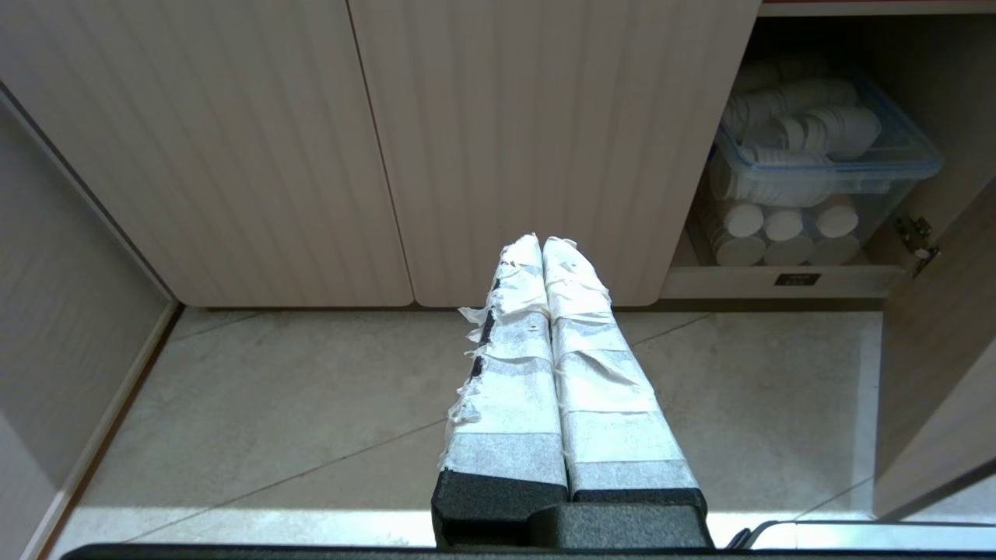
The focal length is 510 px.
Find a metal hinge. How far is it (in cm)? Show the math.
Position in the image: (914, 230)
Opposite edges: (908, 215), (927, 264)
Size in pixels = sqrt((927 - 908)**2 + (264 - 215)**2) = 53 px
Physical size ~ 8.7 cm
Distance = focal length * physical size / size in pixels = 510 * 8.7 / 53 = 83.7 cm
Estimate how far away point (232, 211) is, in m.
0.73
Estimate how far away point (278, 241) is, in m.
0.78
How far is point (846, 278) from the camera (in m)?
0.87
